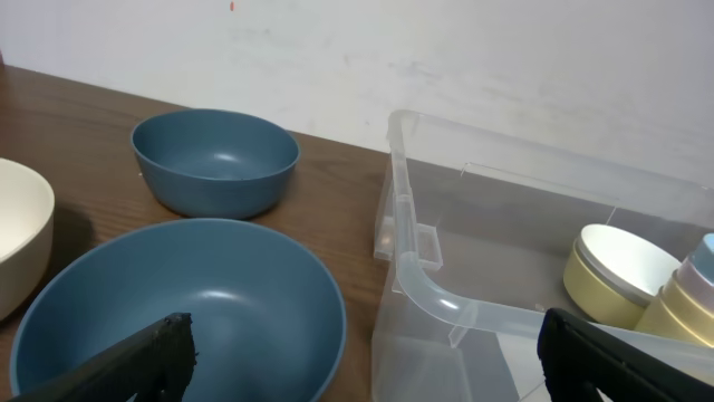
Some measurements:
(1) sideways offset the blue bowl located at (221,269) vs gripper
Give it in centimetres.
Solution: 10.8 left
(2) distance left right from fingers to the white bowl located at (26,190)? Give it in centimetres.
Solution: 25.4 left
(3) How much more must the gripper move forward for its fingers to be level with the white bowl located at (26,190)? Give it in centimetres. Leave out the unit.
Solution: 17.8
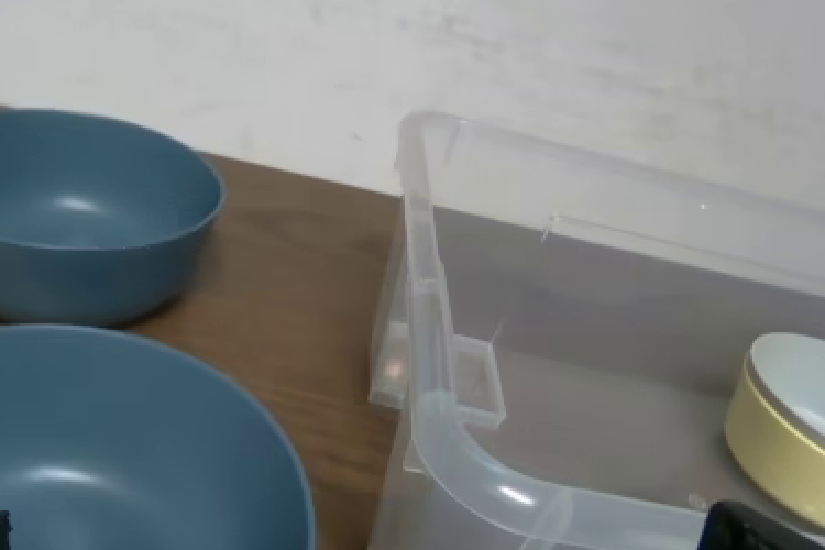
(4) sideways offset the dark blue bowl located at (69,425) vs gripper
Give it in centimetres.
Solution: 10.7 left
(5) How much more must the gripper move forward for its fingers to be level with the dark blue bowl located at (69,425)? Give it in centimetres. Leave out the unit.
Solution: 15.9
